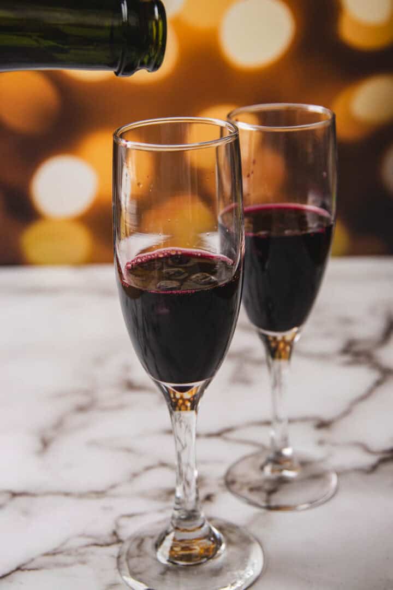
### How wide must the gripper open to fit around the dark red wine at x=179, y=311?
~56 mm

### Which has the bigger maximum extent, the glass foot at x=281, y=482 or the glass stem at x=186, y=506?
the glass stem

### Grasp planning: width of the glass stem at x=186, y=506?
~9 mm

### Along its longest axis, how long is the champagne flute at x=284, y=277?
~188 mm

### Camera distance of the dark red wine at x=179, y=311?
~509 mm

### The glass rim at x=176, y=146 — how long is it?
~51 mm

